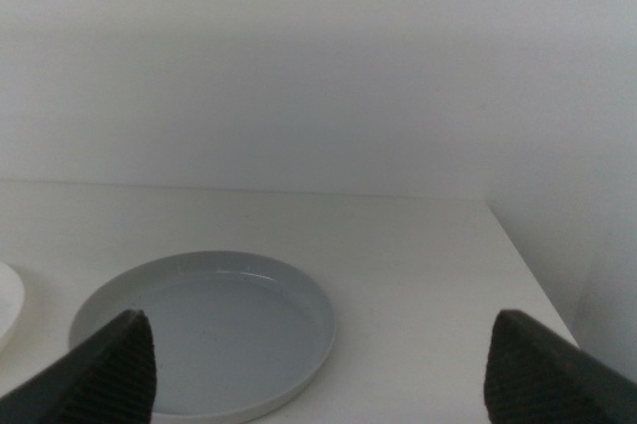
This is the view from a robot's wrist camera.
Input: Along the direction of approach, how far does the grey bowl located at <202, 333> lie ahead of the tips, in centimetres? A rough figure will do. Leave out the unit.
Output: 25
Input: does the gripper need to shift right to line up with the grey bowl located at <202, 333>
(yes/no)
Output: no
